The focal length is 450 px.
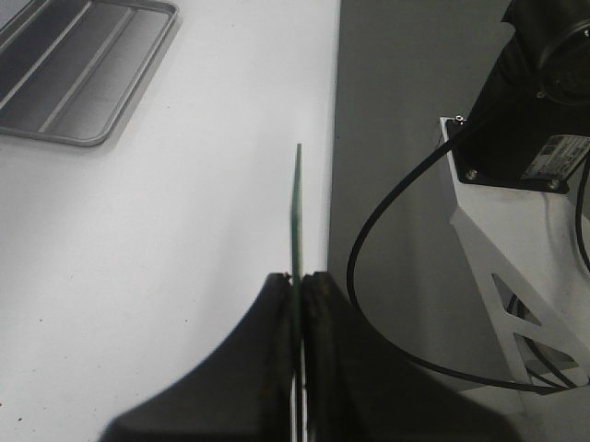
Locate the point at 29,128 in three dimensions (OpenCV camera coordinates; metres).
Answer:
(-0.213, -0.058, 0.366)

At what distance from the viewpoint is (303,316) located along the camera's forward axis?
11.1 centimetres

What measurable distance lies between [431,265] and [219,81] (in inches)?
37.97

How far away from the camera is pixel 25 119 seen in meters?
0.372

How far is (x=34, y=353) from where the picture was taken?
256mm

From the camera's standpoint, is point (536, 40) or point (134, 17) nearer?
point (536, 40)

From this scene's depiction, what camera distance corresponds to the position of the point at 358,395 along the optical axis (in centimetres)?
6.5

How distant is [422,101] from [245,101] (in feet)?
4.771

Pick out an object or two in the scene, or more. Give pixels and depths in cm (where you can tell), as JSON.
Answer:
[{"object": "tray", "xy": [88, 138], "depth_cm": 36.2}, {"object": "board", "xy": [296, 207]}]

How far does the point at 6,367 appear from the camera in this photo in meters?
0.249

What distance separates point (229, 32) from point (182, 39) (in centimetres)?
5.3

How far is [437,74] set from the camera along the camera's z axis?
1.884m

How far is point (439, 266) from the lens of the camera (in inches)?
49.05

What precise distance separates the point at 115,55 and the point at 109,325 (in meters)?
0.285

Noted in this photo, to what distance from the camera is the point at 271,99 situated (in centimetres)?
43.3

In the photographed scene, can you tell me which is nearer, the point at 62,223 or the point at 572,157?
the point at 62,223

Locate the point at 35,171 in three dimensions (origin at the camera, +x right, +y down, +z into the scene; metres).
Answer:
(-0.195, -0.022, 0.342)

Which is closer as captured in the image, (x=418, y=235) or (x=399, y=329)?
(x=399, y=329)
